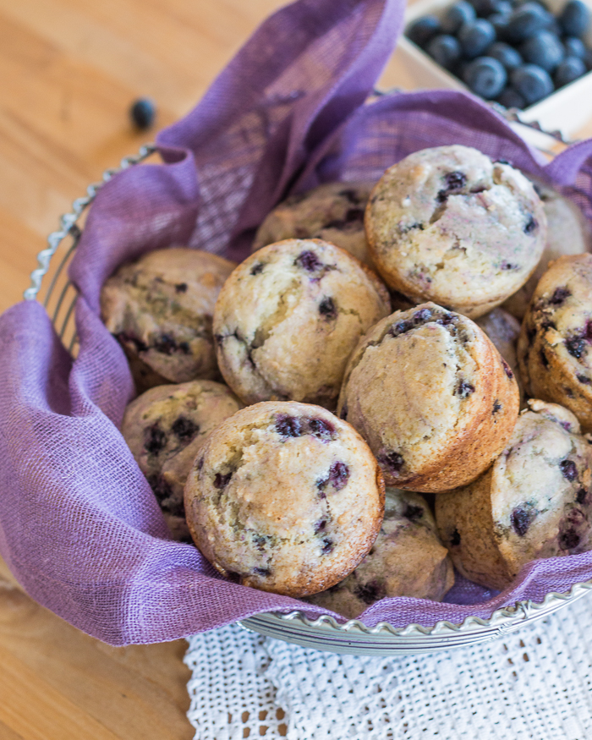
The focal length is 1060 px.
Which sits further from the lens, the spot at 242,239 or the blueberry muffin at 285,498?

the spot at 242,239

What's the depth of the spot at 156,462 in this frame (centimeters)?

~42.1 cm

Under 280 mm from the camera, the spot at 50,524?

no

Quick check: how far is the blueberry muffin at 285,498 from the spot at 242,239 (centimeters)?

~20.0 cm

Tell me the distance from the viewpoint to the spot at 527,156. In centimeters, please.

~47.4 cm

